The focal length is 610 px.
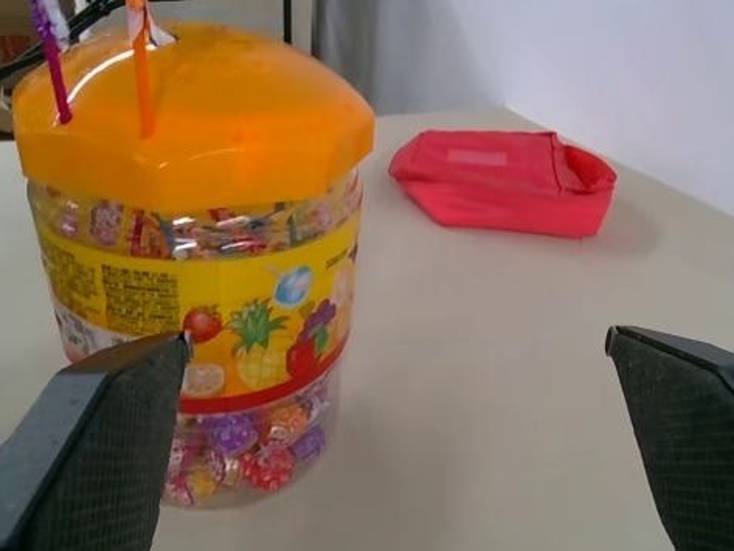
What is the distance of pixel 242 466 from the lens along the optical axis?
29.3 cm

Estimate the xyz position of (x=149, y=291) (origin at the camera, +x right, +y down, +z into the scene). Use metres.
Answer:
(-0.081, 0.006, 0.229)

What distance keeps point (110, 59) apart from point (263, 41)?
6.5 centimetres

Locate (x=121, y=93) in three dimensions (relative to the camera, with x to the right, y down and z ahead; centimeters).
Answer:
(-8.3, -6.1, 21.1)

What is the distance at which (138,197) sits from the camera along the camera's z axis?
210 mm

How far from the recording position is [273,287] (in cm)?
24.5

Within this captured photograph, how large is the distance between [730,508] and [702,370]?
0.66 inches

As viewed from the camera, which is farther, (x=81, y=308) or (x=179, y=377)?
(x=81, y=308)

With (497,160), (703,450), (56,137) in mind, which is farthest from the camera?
(497,160)

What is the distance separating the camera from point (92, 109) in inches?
8.22

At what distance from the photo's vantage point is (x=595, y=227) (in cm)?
62.5

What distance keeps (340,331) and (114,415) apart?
0.727 feet

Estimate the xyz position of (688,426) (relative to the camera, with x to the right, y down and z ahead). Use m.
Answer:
(0.042, 0.020, 0.078)

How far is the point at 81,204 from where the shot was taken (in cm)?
22.0

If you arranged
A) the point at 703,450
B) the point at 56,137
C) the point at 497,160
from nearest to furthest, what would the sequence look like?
the point at 703,450
the point at 56,137
the point at 497,160

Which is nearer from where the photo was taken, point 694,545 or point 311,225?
point 694,545

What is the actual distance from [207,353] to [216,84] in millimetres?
103

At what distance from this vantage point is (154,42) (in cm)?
22.3

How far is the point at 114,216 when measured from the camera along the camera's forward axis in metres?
0.218

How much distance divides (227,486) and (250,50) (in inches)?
7.92

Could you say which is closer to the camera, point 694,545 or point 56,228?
point 694,545

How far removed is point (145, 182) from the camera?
0.679ft

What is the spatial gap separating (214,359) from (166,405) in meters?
0.162
